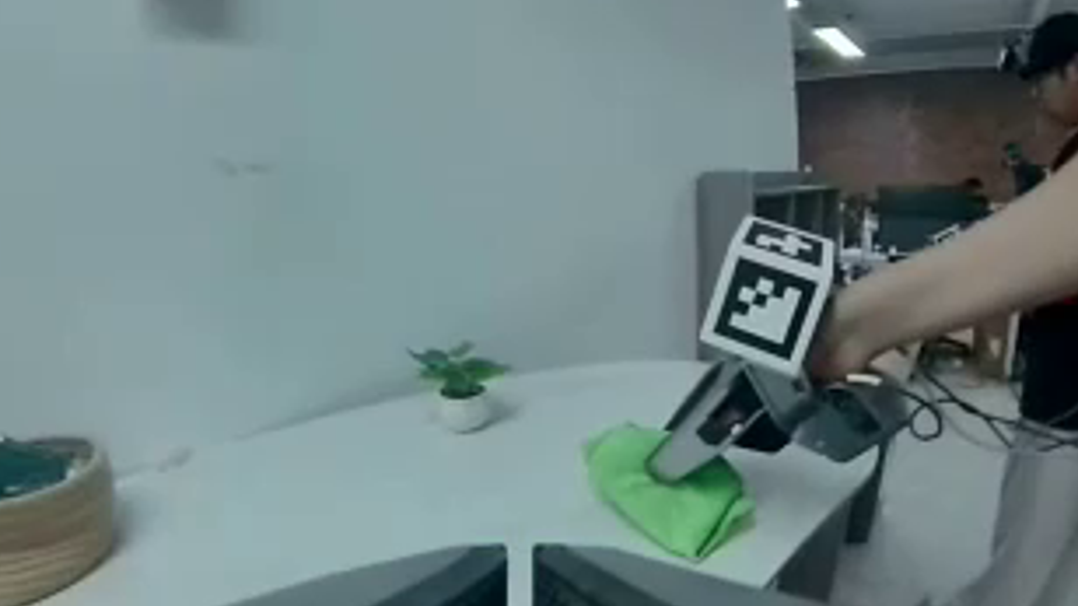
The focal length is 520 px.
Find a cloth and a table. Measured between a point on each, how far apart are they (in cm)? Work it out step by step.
Cloth: at (663, 488), depth ≈ 38.6 cm
Table: at (295, 485), depth ≈ 48.4 cm
Difference across the image ≈ 33.5 cm
Depth difference = 48.4 - 38.6 = 9.8 cm
Distance = √(difference across the image² + depth difference²) = √(33.5² + 9.8²) = 34.9 cm
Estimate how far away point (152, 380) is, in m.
0.503
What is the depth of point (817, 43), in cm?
423.1
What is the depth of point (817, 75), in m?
4.467
